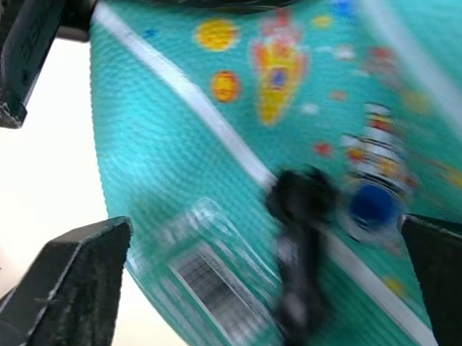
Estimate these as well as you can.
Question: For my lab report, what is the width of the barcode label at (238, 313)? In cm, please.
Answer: 1.5 centimeters

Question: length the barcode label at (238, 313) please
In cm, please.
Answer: 3.2 centimeters

